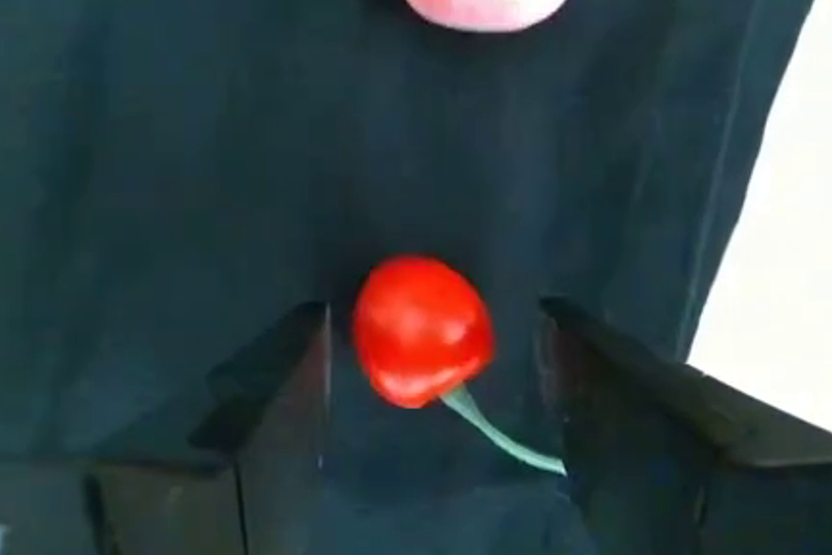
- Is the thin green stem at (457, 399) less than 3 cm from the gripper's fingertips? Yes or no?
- yes
